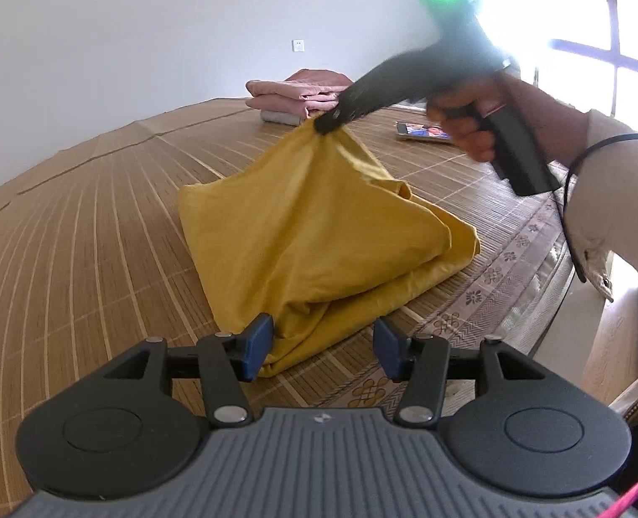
What's the straight distance from the surface at (470, 65) over to the surface at (292, 226)? Use a full sentence.

The segment joining the surface at (470, 65) and the surface at (292, 226) has a length of 15.7 centimeters.

What's the distance from my viewpoint to the surface at (470, 65)? Use a full sentence.

The depth of the surface at (470, 65) is 15.3 centimeters.

how far away is the surface at (242, 230) from the camera in this shot
Use a full sentence.

The surface at (242, 230) lies at roughly 20.3 centimeters from the camera.

